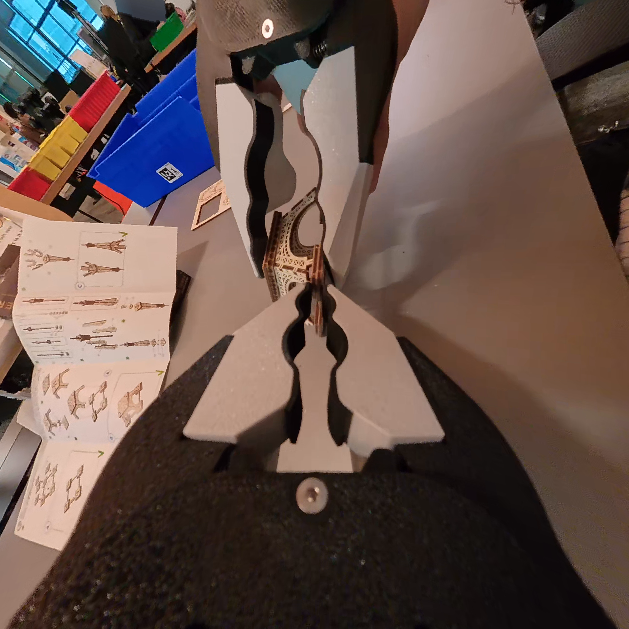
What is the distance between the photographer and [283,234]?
0.557 feet

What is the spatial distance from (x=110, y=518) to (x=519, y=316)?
0.617ft

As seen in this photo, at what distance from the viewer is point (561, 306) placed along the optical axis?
142mm

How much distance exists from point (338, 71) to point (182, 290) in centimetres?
30.0

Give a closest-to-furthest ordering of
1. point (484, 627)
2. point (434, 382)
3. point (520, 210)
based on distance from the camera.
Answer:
point (484, 627) < point (434, 382) < point (520, 210)

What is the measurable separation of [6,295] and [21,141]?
2218 millimetres

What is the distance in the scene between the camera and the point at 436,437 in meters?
0.064

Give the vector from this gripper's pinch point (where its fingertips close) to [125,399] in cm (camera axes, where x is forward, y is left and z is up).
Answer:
(12.5, 19.9, -10.4)

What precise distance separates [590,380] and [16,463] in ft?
2.086

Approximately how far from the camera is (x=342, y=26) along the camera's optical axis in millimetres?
103

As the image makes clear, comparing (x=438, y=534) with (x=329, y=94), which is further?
(x=329, y=94)

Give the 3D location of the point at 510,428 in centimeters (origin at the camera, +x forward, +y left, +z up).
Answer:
(13.2, -9.8, -5.7)

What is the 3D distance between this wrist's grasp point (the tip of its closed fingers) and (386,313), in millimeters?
66

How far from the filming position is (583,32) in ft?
0.799

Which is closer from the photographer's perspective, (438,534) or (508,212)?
(438,534)

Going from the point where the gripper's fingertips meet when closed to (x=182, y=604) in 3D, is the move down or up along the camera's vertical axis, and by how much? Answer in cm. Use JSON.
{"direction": "down", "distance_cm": 5.6}

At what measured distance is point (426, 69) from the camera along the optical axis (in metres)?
0.288

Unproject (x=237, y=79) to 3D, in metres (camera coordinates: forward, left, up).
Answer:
(0.131, 0.038, 0.117)

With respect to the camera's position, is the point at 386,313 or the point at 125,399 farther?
the point at 125,399

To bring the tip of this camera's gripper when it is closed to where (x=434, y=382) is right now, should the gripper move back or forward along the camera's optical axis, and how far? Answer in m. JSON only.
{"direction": "back", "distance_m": 0.074}

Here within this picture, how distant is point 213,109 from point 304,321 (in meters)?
0.121

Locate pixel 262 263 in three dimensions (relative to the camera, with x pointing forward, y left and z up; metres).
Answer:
(0.167, 0.033, 0.032)

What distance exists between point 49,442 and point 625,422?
0.486 meters

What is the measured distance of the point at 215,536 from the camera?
1.76 inches

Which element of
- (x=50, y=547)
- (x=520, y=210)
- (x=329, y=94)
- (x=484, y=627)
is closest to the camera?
(x=484, y=627)

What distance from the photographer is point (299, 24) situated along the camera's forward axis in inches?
4.15

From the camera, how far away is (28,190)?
1.304 m
